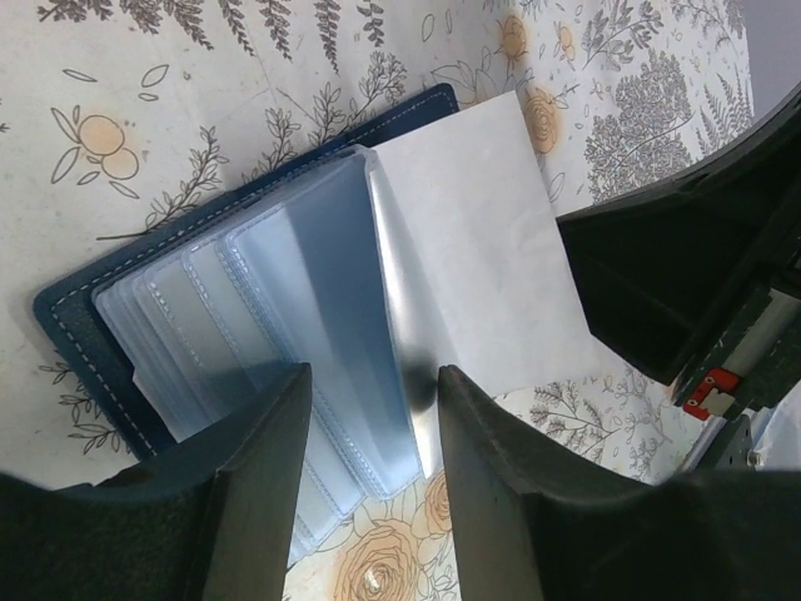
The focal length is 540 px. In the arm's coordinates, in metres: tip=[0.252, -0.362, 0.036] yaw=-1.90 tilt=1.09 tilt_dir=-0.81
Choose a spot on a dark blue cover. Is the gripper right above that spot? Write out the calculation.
Dark blue cover: at (65, 313)
Going straight down, the gripper lands at: (373, 373)
Error right in the picture ≈ -0.071 m
Error up in the picture ≈ 0.016 m
Picture right, in the arm's axes = (cos(yaw), sin(yaw)) = (cos(-1.90), sin(-1.90)) = (-0.323, -0.946)
Picture up, in the arm's axes = (-sin(yaw), cos(yaw)) = (0.946, -0.323)
Move = error right · picture right + error up · picture up = -0.071 · (-0.323, -0.946) + 0.016 · (0.946, -0.323) = (0.038, 0.062) m
New position = tip + move = (0.252, -0.362) + (0.038, 0.062) = (0.290, -0.300) m
Length of the move = √(0.038² + 0.062²) = 0.073 m
Lined up (within 0.02 m)? 0.073 ≥ 0.02, so no
